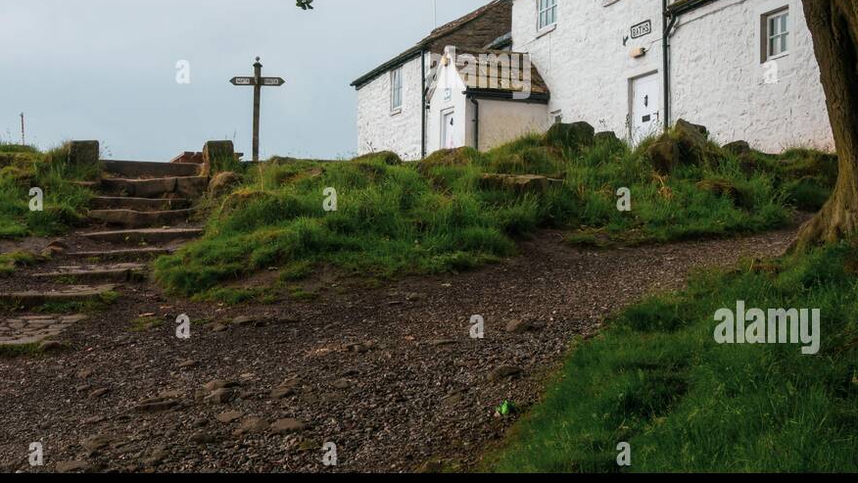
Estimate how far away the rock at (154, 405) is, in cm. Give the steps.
Edge pixels: (135, 408), (178, 401)
Real size: about 36.0 cm
Apparent size = sqrt((178 - 135)^2 + (408 - 401)^2) = 44 px
Focal length: about 980 px
Distance = focal length * real size / apparent size = 980 * 36.0 / 44 = 801.8 cm
